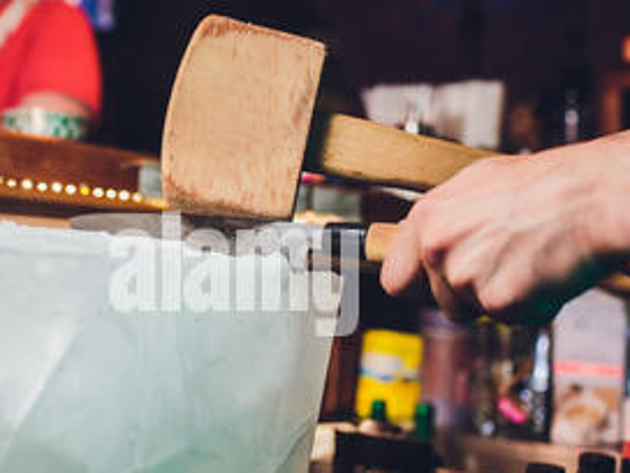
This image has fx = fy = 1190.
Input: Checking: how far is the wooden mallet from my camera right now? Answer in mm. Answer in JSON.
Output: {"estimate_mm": 748}
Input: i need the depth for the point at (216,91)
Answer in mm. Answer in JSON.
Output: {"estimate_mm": 734}
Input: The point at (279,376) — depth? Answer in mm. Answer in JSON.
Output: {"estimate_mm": 720}
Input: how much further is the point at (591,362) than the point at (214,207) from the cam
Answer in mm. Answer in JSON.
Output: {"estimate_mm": 837}
